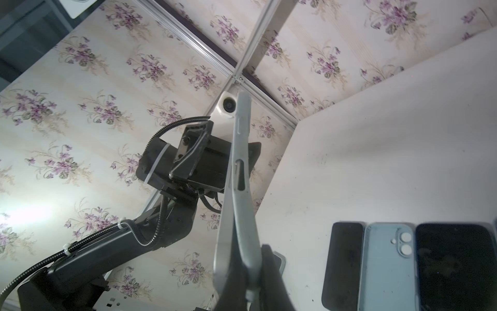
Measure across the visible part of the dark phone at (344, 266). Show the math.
Physical size ≈ 6.2 cm
Opposite edges: (326, 264), (360, 268)
Size in pixels = √((360 - 326)² + (268 - 264)²) = 34 px
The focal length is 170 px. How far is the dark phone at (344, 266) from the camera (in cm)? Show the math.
Distance = focal length · physical size / size in pixels = 170 · 6.2 / 34 = 31.0 cm
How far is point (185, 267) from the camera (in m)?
0.683
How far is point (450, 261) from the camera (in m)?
0.217
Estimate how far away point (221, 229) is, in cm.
8.8
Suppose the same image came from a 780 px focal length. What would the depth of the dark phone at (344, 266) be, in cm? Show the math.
Distance = focal length · physical size / size in pixels = 780 · 6.2 / 34 = 142.2 cm
